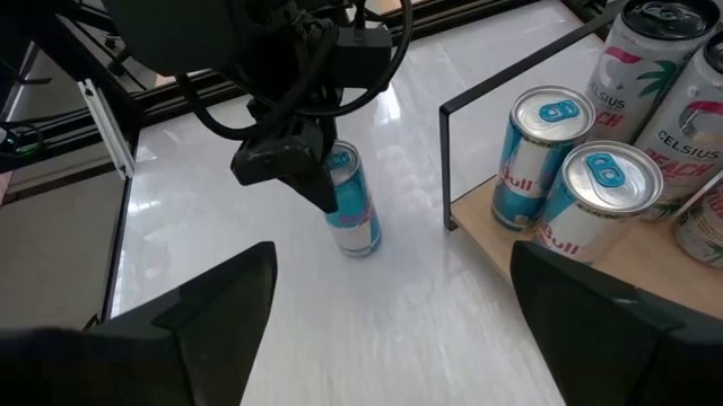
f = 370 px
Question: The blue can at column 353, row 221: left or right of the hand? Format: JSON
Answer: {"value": "left"}

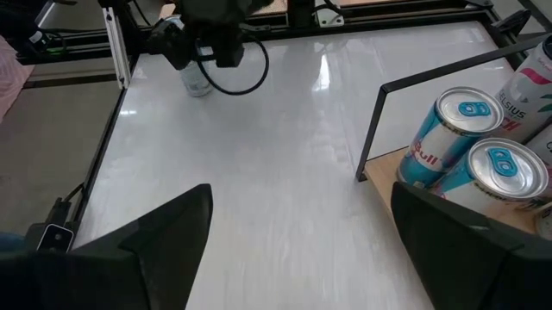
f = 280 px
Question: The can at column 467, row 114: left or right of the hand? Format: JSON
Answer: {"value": "right"}

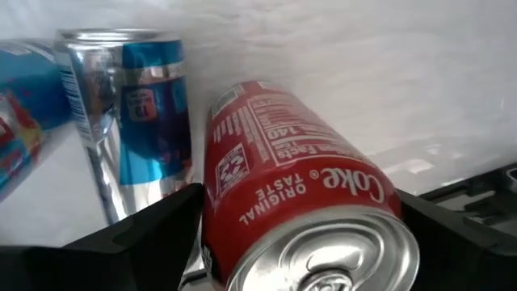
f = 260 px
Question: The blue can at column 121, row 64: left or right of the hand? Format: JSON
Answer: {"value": "left"}

